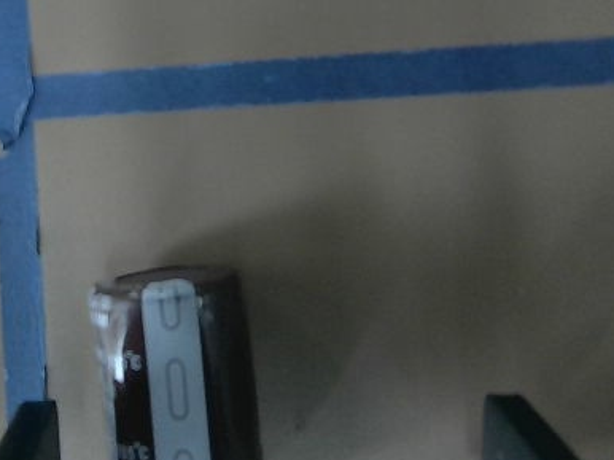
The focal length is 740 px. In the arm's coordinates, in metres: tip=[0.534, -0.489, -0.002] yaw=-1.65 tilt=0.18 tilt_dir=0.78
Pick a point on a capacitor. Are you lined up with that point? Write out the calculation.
Capacitor: pixel (174, 331)
Where the gripper would land: (264, 419)
Gap right in the picture ≈ -0.014 m
Gap up in the picture ≈ 0.026 m
Picture right, in the arm's axes = (cos(yaw), sin(yaw)) = (cos(-1.65), sin(-1.65)) = (-0.079, -0.997)
Picture up, in the arm's axes = (-sin(yaw), cos(yaw)) = (0.997, -0.079)
Move = gap right * picture right + gap up * picture up = -0.014 * (-0.079, -0.997) + 0.026 * (0.997, -0.079) = (0.027, 0.012) m
Goal = tip + move = (0.534, -0.489) + (0.027, 0.012) = (0.561, -0.477) m
Distance to move = sqrt(0.027^2 + 0.012^2) = 0.030 m
Lined up (within 0.02 m)? 0.030 >= 0.02, so no
